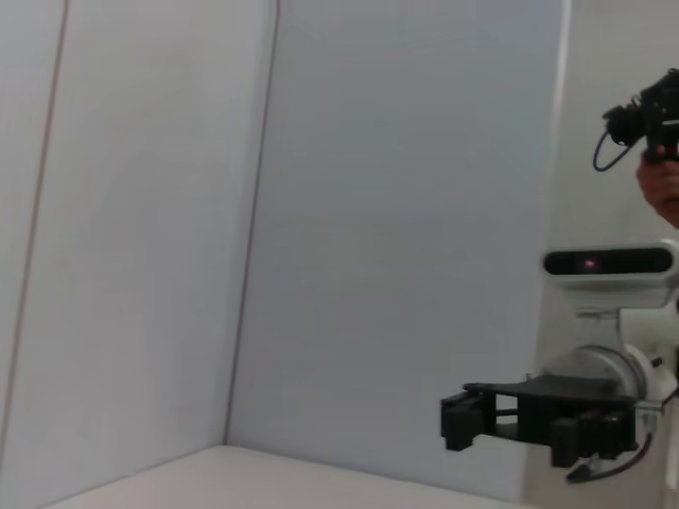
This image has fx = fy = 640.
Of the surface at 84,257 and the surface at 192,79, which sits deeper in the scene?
The surface at 192,79.
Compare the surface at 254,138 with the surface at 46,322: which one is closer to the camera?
The surface at 46,322.
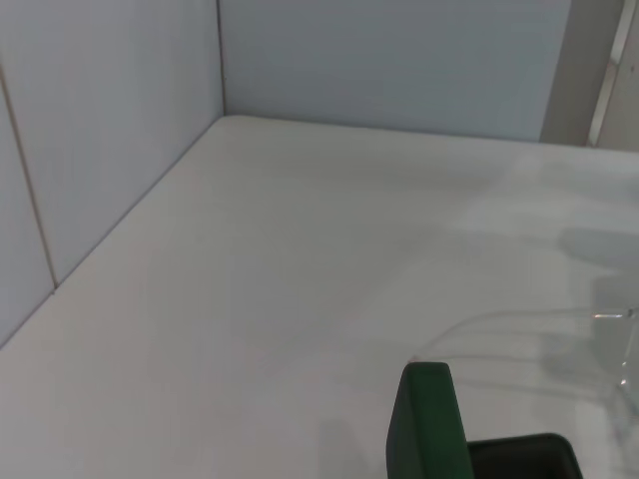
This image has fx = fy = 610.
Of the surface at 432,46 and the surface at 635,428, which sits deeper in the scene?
The surface at 432,46.
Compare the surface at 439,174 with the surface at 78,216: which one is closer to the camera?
The surface at 78,216.
